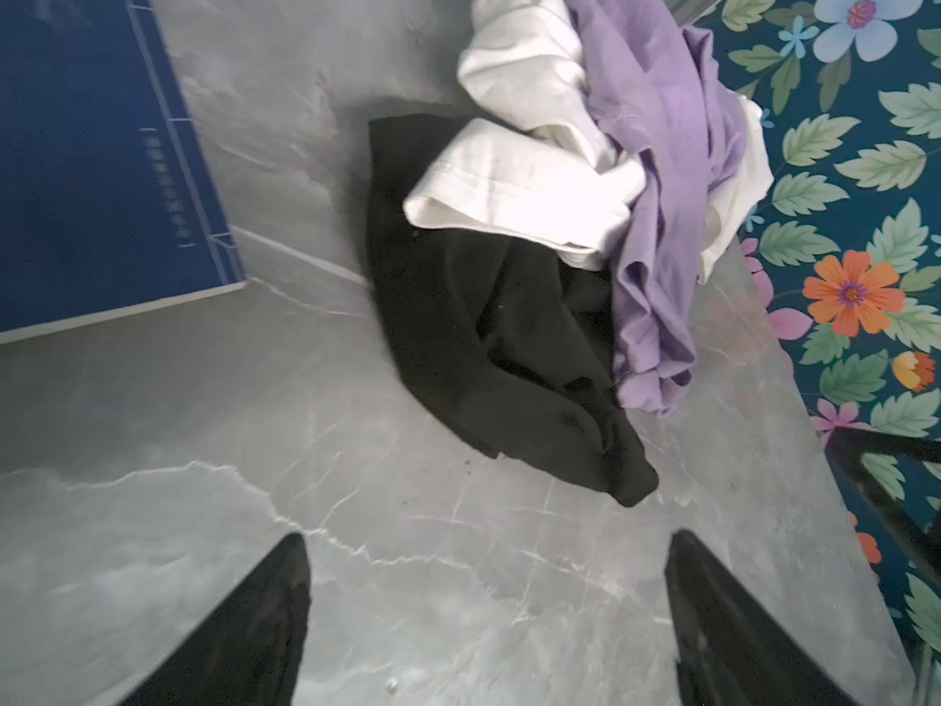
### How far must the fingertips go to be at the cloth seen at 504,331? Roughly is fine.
Right now, the cloth seen at 504,331 is 122 mm from the gripper tips.

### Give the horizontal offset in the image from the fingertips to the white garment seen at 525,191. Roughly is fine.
To line the gripper up with the white garment seen at 525,191, it needs to move 16 mm to the right.

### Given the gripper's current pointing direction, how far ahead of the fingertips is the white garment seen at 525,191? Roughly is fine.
Only counting the approach direction, the white garment seen at 525,191 is forward of the fingertip plane by 145 mm.

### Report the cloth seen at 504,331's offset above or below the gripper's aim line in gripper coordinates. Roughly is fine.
In the gripper's frame, the vertical correction needed to align with the cloth seen at 504,331 is 22 mm down.

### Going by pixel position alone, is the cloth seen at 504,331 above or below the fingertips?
In the camera image, the cloth seen at 504,331 is above the fingertips.

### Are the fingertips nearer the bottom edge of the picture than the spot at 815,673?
No.

